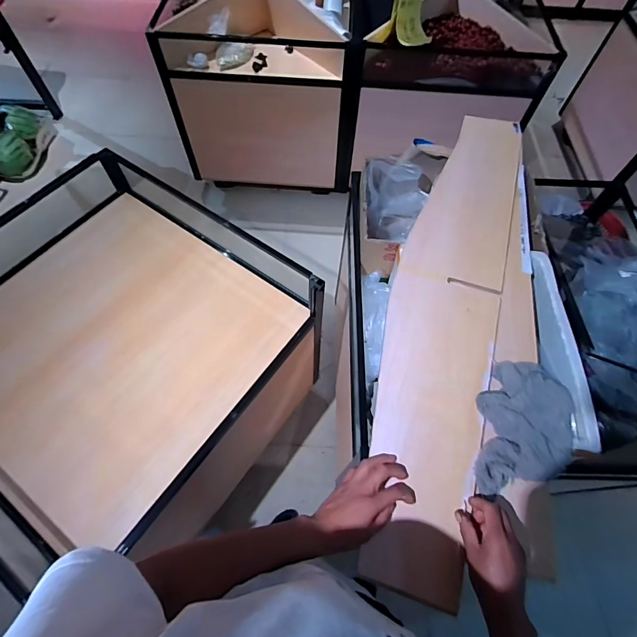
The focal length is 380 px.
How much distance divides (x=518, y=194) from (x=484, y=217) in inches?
5.19

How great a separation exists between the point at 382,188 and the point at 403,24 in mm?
857

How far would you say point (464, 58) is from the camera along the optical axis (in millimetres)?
1555

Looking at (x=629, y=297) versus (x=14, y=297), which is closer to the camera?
(x=629, y=297)

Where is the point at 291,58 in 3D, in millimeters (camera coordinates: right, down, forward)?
(-120, -1140, 1645)

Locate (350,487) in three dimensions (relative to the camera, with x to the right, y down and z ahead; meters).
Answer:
(0.046, 0.244, 0.545)

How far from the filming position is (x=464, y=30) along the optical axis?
5.309 ft

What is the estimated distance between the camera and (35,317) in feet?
3.575

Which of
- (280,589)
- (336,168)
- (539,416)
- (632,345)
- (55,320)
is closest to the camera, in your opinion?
(280,589)

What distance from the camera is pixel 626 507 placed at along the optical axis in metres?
1.360

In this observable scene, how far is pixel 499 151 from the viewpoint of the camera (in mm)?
910

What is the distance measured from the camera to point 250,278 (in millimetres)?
1093

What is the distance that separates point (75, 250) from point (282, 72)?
110.3 centimetres

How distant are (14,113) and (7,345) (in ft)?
6.205

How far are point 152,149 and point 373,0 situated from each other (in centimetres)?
159.5

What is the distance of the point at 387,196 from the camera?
107.6 cm

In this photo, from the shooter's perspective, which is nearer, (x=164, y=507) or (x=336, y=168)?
(x=164, y=507)

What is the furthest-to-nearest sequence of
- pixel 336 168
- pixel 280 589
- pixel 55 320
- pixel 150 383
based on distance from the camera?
1. pixel 336 168
2. pixel 55 320
3. pixel 150 383
4. pixel 280 589

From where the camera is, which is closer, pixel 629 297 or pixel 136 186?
pixel 629 297

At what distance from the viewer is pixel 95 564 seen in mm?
305

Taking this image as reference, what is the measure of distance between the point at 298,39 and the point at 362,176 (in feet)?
3.617

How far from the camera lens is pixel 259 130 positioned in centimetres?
185.0

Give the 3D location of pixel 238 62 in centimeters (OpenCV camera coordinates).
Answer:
(-34.2, -110.0, 161.6)
